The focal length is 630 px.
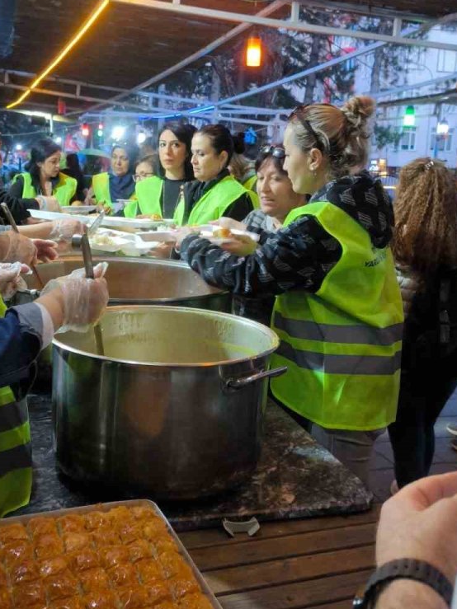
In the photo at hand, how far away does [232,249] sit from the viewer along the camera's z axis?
270 cm

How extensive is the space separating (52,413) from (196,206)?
287cm

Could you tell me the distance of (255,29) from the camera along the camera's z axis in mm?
7593

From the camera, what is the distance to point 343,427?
98.8 inches

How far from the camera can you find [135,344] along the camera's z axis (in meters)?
1.99

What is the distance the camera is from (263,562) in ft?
4.42

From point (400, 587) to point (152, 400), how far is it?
0.77m

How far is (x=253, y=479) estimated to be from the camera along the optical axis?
5.39 ft

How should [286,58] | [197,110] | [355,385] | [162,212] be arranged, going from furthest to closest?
[286,58] > [197,110] > [162,212] > [355,385]

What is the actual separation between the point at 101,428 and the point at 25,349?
0.82ft

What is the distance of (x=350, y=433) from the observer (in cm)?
257

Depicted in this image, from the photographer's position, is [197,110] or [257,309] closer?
[257,309]

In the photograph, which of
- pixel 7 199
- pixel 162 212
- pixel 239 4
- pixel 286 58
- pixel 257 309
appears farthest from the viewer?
pixel 286 58

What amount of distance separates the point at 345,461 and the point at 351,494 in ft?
3.47

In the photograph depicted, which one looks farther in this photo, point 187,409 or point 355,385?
point 355,385

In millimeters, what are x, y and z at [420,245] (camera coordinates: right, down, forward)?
(962, -297, 3211)

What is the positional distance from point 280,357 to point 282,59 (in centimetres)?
1912

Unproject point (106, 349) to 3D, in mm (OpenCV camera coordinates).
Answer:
(-388, 144, 1978)

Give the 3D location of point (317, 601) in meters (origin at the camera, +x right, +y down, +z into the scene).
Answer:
(0.17, 0.57, 1.23)

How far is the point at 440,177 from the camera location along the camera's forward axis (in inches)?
127

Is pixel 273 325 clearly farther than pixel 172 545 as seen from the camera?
Yes

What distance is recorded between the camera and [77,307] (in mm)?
1579

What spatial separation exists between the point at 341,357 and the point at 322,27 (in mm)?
5255
